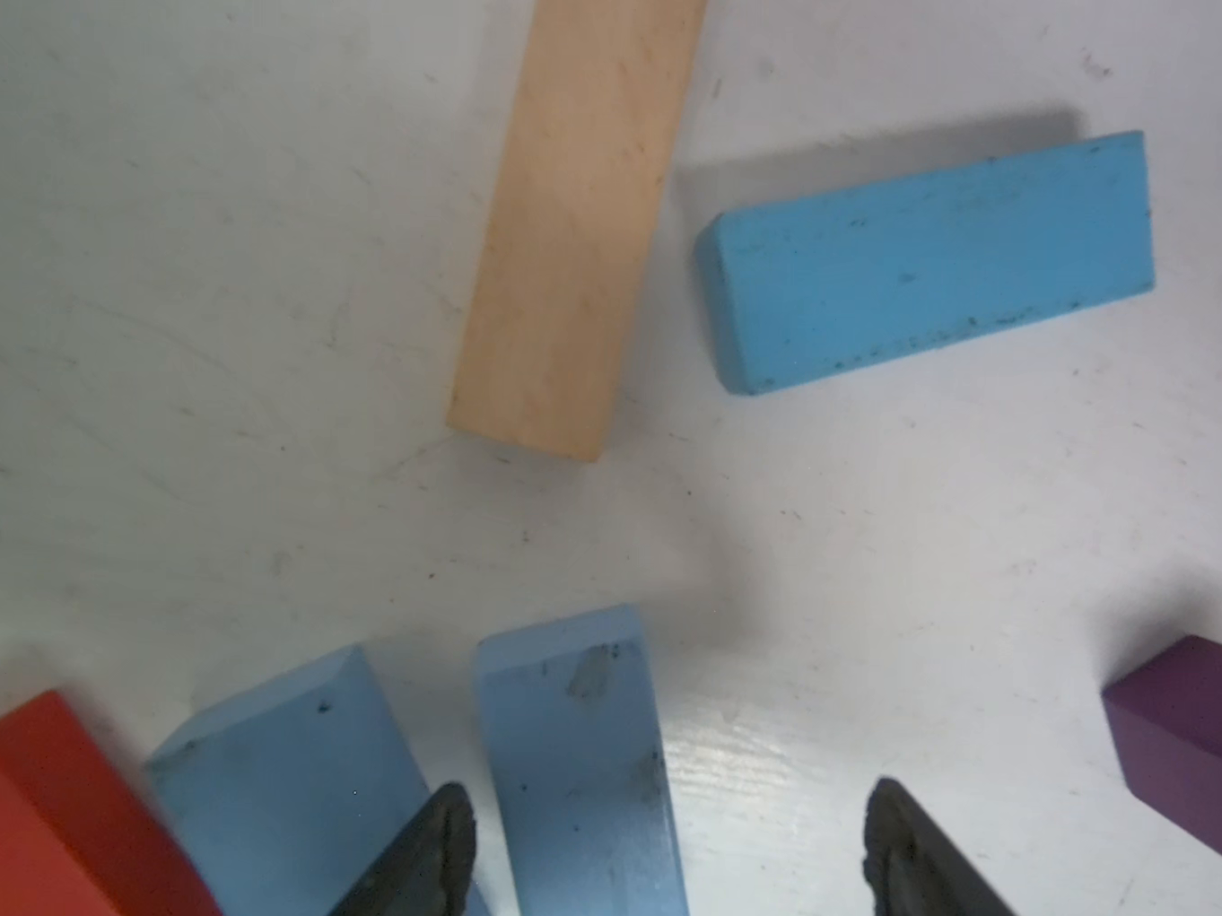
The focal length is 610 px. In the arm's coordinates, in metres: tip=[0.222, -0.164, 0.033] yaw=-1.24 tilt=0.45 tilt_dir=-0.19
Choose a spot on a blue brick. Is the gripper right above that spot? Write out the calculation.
Blue brick: at (581, 808)
Going straight down, the gripper lands at: (657, 769)
Error right in the picture ≈ -0.013 m
Error up in the picture ≈ -0.005 m
Picture right, in the arm's axes = (cos(yaw), sin(yaw)) = (cos(-1.24), sin(-1.24)) = (0.325, -0.946)
Picture up, in the arm's axes = (-sin(yaw), cos(yaw)) = (0.946, 0.325)
Move = error right × picture right + error up × picture up = -0.013 × (0.325, -0.946) + (-0.005) × (0.946, 0.325) = (-0.009, 0.011) m
Goal = tip + move = (0.222, -0.164) + (-0.009, 0.011) = (0.213, -0.153) m
Length of the move = √((-0.009)² + 0.011²) = 0.014 m
Lined up (within 0.02 m)? 0.014 < 0.02, so yes
